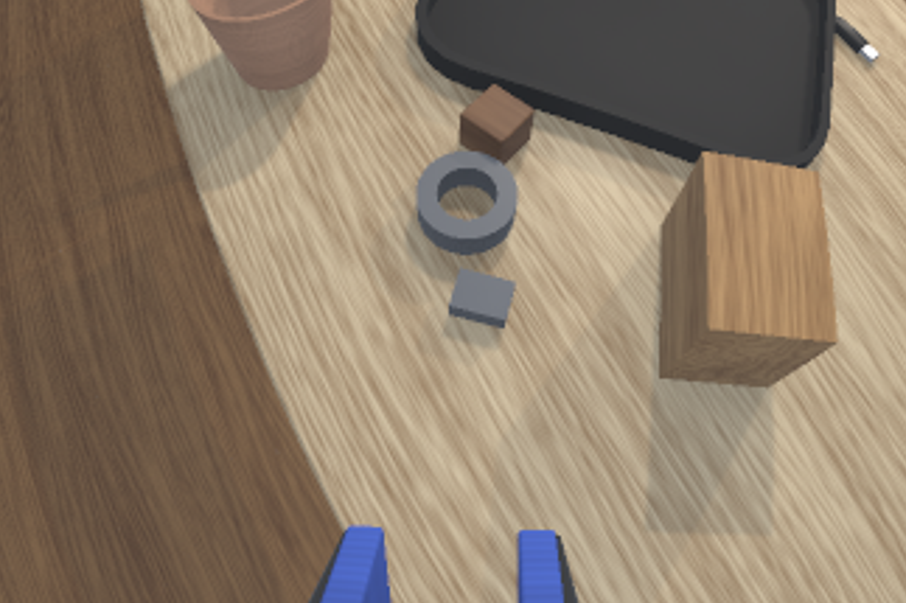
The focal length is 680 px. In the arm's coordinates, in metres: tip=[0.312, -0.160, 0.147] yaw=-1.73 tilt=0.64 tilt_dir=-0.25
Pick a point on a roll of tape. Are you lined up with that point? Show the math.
Roll of tape: pixel (472, 175)
Going straight down, the gripper lands at: (455, 562)
Error right in the picture: about 0.004 m
Error up in the picture: about 0.200 m
Picture right, in the arm's axes = (cos(yaw), sin(yaw)) = (cos(-1.73), sin(-1.73)) = (-0.159, -0.987)
Picture up, in the arm's axes = (-sin(yaw), cos(yaw)) = (0.987, -0.159)
Move = error right * picture right + error up * picture up = 0.004 * (-0.159, -0.987) + 0.200 * (0.987, -0.159) = (0.197, -0.036) m
New position = tip + move = (0.312, -0.160) + (0.197, -0.036) = (0.509, -0.196) m
Distance to move = sqrt(0.197^2 + (-0.036)^2) = 0.200 m
Lined up (within 0.02 m)? 0.200 >= 0.02, so no
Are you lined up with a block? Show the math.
Block: pixel (481, 298)
Going straight down, the gripper lands at: (455, 562)
Error right in the picture: about 0.010 m
Error up in the picture: about 0.127 m
Picture right, in the arm's axes = (cos(yaw), sin(yaw)) = (cos(-1.73), sin(-1.73)) = (-0.159, -0.987)
Picture up, in the arm's axes = (-sin(yaw), cos(yaw)) = (0.987, -0.159)
Move = error right * picture right + error up * picture up = 0.010 * (-0.159, -0.987) + 0.127 * (0.987, -0.159) = (0.124, -0.030) m
New position = tip + move = (0.312, -0.160) + (0.124, -0.030) = (0.436, -0.190) m
Distance to move = sqrt(0.124^2 + (-0.030)^2) = 0.128 m
Lined up (within 0.02 m)? 0.128 >= 0.02, so no
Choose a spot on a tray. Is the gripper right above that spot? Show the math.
Tray: pixel (638, 18)
Going straight down, the gripper lands at: (455, 562)
Error right in the picture: about 0.114 m
Error up in the picture: about 0.342 m
Picture right, in the arm's axes = (cos(yaw), sin(yaw)) = (cos(-1.73), sin(-1.73)) = (-0.159, -0.987)
Picture up, in the arm's axes = (-sin(yaw), cos(yaw)) = (0.987, -0.159)
Move = error right * picture right + error up * picture up = 0.114 * (-0.159, -0.987) + 0.342 * (0.987, -0.159) = (0.319, -0.167) m
New position = tip + move = (0.312, -0.160) + (0.319, -0.167) = (0.631, -0.327) m
Distance to move = sqrt(0.319^2 + (-0.167)^2) = 0.360 m
Lined up (within 0.02 m)? 0.360 >= 0.02, so no
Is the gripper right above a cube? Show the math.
Cube: pixel (495, 124)
Going straight down, the gripper lands at: (455, 562)
Error right in the picture: about 0.015 m
Error up in the picture: about 0.222 m
Picture right, in the arm's axes = (cos(yaw), sin(yaw)) = (cos(-1.73), sin(-1.73)) = (-0.159, -0.987)
Picture up, in the arm's axes = (-sin(yaw), cos(yaw)) = (0.987, -0.159)
Move = error right * picture right + error up * picture up = 0.015 * (-0.159, -0.987) + 0.222 * (0.987, -0.159) = (0.217, -0.050) m
New position = tip + move = (0.312, -0.160) + (0.217, -0.050) = (0.529, -0.210) m
Distance to move = sqrt(0.217^2 + (-0.050)^2) = 0.223 m
Lined up (within 0.02 m)? 0.223 >= 0.02, so no
